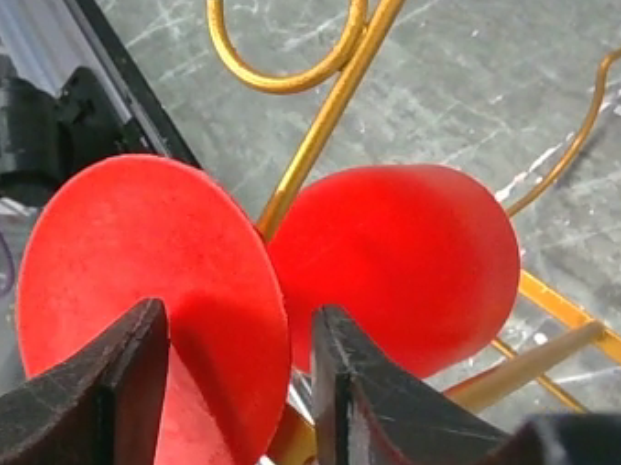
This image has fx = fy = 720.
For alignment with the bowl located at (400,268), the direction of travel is right.
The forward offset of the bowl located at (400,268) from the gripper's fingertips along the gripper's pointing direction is 4.8 centimeters.
